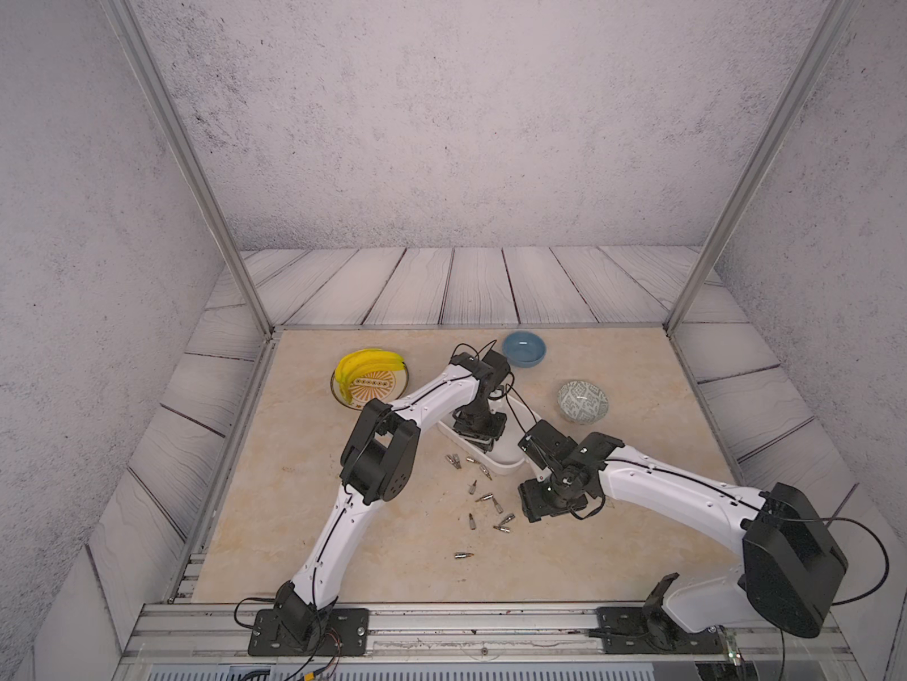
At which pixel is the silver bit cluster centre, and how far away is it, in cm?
(483, 470), 93.9 cm
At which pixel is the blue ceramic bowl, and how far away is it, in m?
(522, 348), 1.162 m
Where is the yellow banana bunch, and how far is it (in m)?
(352, 365), 1.075 m
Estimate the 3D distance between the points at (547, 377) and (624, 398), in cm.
19.3
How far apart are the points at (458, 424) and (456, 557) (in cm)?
25.9
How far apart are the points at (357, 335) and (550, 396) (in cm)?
55.9
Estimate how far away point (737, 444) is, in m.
1.00
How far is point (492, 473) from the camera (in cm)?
93.6
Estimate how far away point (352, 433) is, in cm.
62.8
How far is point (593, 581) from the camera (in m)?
0.80
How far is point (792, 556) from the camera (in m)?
0.42
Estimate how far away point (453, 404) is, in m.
0.70
